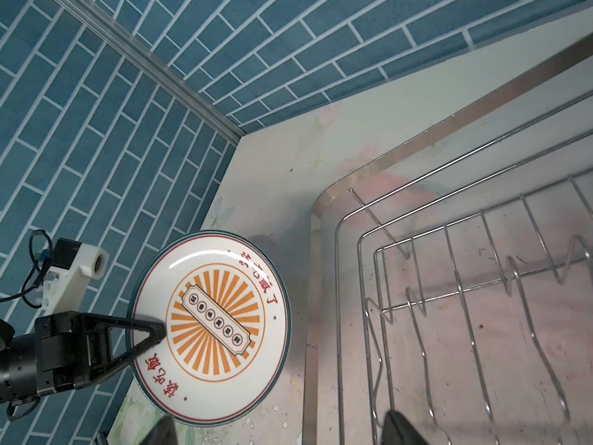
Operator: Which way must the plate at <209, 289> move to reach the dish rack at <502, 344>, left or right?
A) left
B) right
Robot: B)
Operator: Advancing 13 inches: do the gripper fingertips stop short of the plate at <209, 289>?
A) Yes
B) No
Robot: B)
